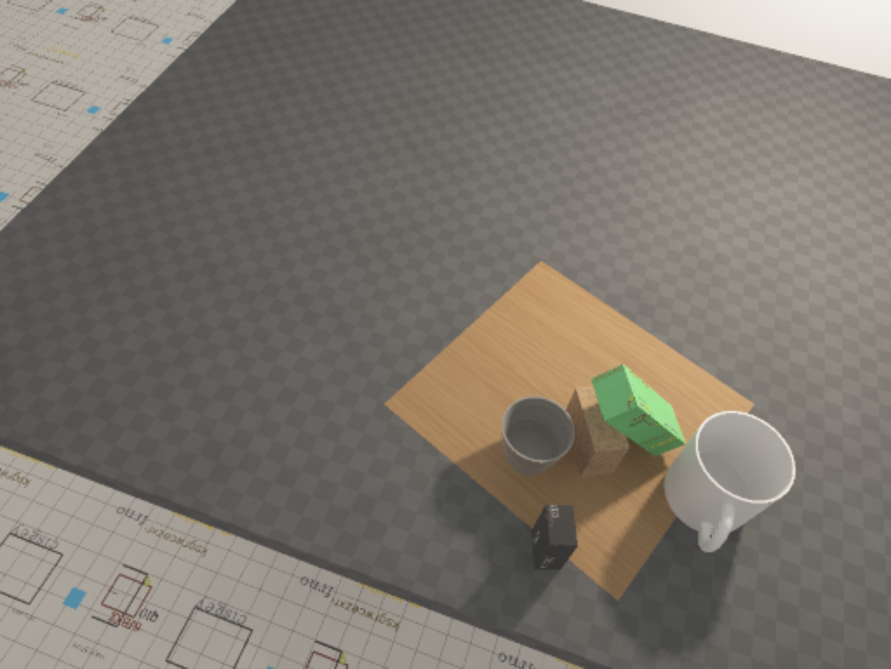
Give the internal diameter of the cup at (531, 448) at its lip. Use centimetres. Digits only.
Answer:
6.5
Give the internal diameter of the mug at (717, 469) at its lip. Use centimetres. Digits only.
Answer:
8.4
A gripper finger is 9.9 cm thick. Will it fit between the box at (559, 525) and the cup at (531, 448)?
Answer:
nope
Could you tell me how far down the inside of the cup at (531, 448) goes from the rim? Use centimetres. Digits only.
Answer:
5.0
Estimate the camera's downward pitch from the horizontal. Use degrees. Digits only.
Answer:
55
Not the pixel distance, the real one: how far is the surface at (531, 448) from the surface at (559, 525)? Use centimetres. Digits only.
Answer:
12.0
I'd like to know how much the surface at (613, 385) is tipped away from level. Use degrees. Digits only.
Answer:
41
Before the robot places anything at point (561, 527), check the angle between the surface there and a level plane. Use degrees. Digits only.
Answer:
0
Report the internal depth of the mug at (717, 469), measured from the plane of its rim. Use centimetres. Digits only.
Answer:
8.2
